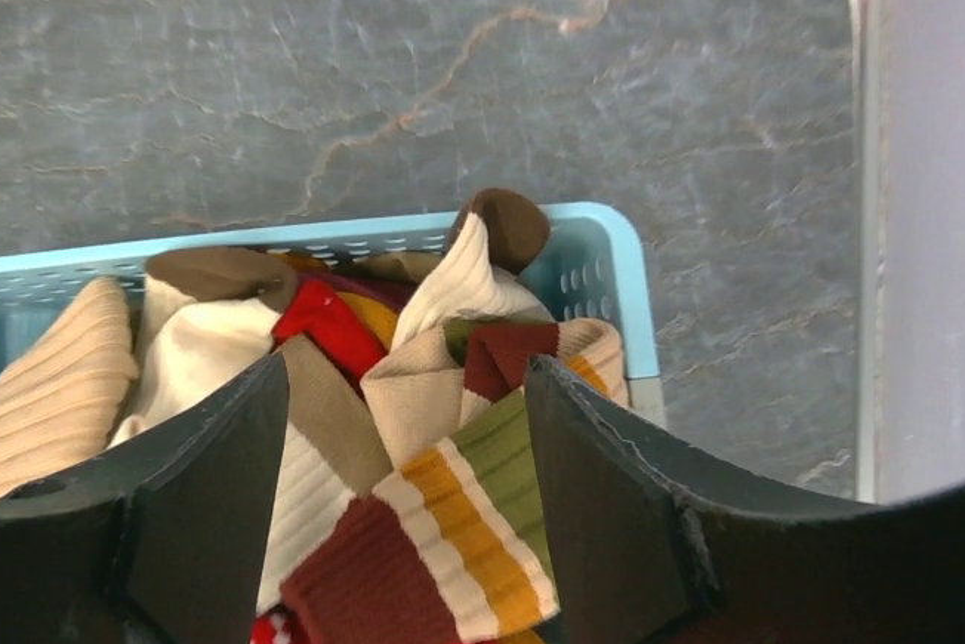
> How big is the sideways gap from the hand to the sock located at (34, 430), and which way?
Left by 13.2 cm
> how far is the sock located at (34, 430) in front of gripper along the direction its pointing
2.4 cm
